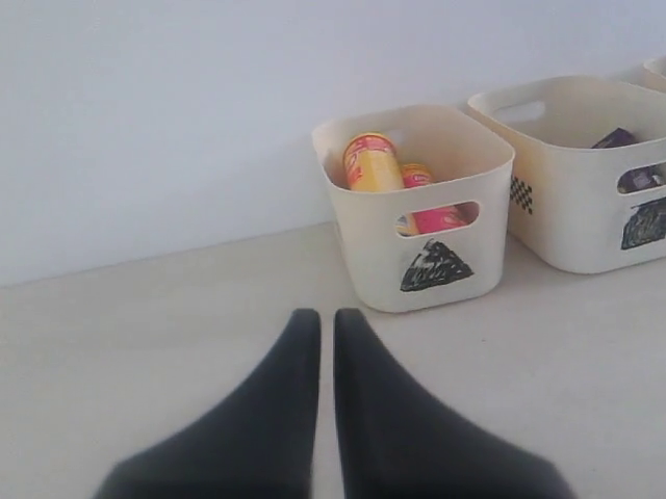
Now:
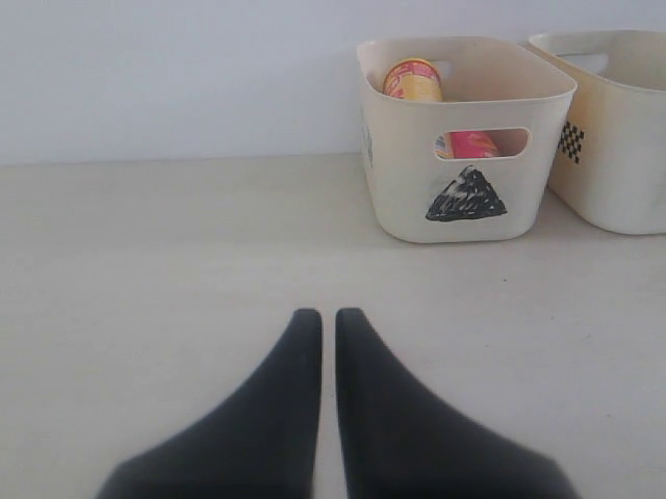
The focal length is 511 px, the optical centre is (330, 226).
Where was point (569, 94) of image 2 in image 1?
[509, 163]
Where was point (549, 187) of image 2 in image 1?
[513, 235]
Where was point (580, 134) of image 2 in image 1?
[528, 189]
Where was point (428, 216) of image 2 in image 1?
[402, 288]
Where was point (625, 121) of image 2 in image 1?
[564, 176]
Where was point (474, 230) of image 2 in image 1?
[447, 293]
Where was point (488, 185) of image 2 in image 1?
[452, 253]
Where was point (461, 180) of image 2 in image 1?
[426, 252]
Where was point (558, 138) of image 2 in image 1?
[507, 199]
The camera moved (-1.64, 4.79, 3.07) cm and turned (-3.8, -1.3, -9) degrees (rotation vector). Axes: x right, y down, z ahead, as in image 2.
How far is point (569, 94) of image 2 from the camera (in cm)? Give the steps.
Same point in image 1: (509, 163)
Lens distortion: small
Corrected for the turn = (509, 163) rotated by (3.8, 1.3, 9) degrees = (534, 158)
Disparity in y = 158 - 94 = 64 px
Pixels from centre = 158 - 226 = -68 px
Depth = (focal length * move down - pixels from centre * move ahead) / disparity = (511 * 4.79 - (-68) * 3.07) / 64 = (2447.69 - (-208.76)) / 64 = 2656.45 / 64 = 41.5 cm
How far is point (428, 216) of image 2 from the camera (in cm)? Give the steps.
Same point in image 1: (402, 288)
Lens distortion: small
Corrected for the turn = (402, 288) rotated by (3.8, 1.3, 9) degrees = (405, 265)
Disparity in y = 265 - 216 = 49 px
Pixels from centre = 265 - 226 = 39 px
Depth = (focal length * move down - pixels from centre * move ahead) / disparity = (511 * 4.79 - 39 * 3.07) / 49 = (2447.69 - 119.73) / 49 = 2327.96 / 49 = 47.5 cm
